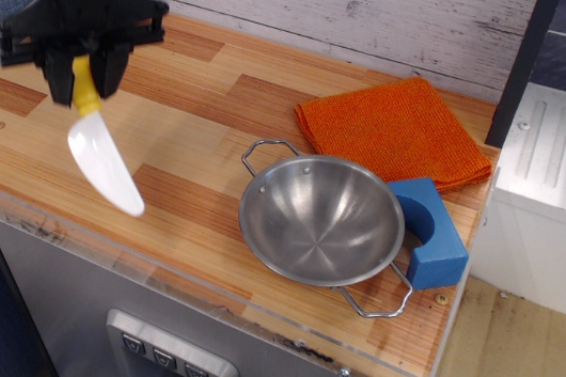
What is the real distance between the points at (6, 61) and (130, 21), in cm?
7.5
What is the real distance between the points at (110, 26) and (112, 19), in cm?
0.5
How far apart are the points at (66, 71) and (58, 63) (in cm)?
0.9
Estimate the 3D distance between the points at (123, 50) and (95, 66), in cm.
4.1
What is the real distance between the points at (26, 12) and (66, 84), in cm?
5.1
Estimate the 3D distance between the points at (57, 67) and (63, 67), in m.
0.004
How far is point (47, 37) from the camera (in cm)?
37.7
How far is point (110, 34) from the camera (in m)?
0.399
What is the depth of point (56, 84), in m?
0.394
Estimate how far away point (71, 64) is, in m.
0.385
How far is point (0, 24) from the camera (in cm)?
36.1
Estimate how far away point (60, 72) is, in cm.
38.6
